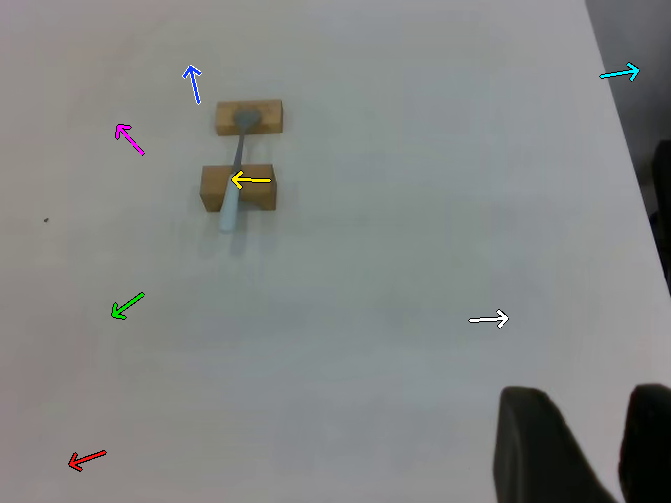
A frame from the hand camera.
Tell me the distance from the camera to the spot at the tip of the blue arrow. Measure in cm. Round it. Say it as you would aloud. Sixty-four centimetres.
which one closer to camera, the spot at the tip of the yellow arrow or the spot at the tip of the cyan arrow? The spot at the tip of the yellow arrow.
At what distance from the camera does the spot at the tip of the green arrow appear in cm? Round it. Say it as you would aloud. Fifty-one centimetres.
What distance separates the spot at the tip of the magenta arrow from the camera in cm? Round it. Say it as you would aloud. Sixty-one centimetres.
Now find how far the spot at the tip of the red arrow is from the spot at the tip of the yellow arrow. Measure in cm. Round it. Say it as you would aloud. Twenty-five centimetres.
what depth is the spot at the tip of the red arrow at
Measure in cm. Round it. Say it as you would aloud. Forty-six centimetres.
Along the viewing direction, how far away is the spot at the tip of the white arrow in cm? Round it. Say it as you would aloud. Fifty centimetres.
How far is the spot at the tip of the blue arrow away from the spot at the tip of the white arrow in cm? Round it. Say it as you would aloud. Thirty-nine centimetres.
